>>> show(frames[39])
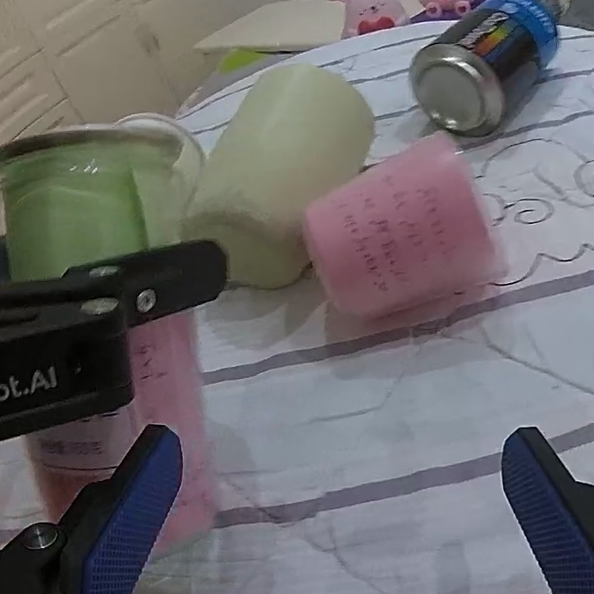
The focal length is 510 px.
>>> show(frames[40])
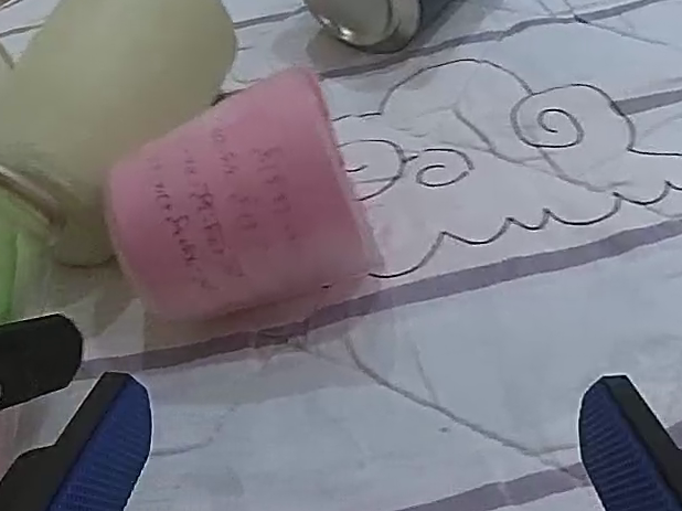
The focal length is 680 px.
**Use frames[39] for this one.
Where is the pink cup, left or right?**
Right.

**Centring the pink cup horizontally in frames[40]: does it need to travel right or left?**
Right.

